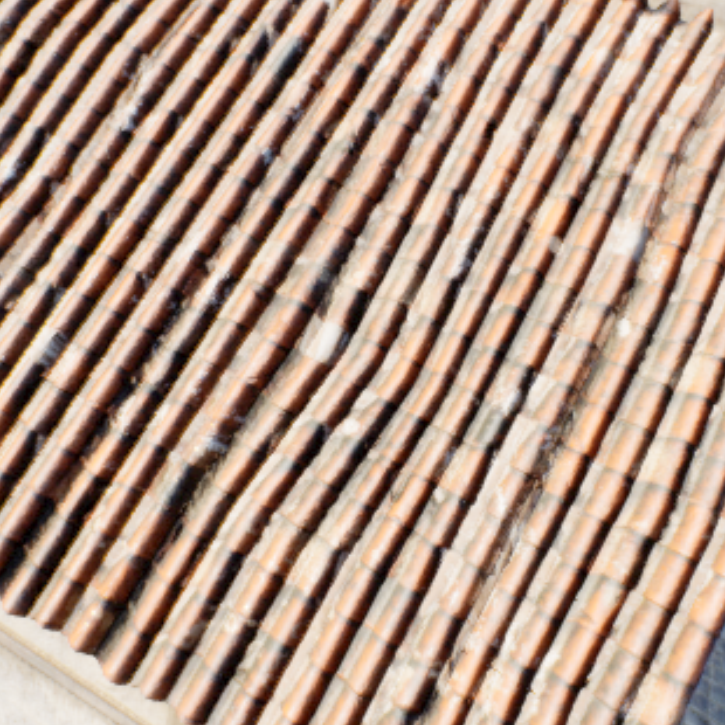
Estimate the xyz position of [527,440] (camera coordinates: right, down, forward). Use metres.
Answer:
(0.72, 0.34, 3.27)

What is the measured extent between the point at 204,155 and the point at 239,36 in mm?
750

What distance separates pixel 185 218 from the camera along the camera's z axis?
12.3ft

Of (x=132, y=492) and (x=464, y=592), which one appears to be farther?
(x=132, y=492)

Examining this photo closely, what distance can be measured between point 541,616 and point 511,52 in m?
2.79

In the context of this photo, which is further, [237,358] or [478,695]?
[237,358]

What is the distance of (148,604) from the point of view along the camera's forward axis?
3.25m

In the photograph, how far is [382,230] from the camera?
144 inches

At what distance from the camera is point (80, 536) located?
340 centimetres

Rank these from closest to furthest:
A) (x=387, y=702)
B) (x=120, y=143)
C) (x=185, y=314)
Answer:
1. (x=387, y=702)
2. (x=185, y=314)
3. (x=120, y=143)

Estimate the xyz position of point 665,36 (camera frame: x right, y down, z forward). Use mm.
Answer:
(1576, -1697, 3832)

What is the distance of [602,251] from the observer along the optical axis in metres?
3.53

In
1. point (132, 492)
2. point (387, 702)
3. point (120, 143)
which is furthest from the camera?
point (120, 143)

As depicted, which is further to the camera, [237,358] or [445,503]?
[237,358]

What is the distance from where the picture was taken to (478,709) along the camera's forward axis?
305cm

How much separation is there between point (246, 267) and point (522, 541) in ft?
6.00

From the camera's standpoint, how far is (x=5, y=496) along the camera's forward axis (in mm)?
3449

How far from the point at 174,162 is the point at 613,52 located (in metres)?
2.33

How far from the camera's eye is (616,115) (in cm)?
369

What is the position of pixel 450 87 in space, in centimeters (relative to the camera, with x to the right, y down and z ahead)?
(46, -144, 388)

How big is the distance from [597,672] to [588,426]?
3.28ft

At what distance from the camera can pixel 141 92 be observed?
3997 millimetres

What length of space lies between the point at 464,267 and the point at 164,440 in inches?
63.0
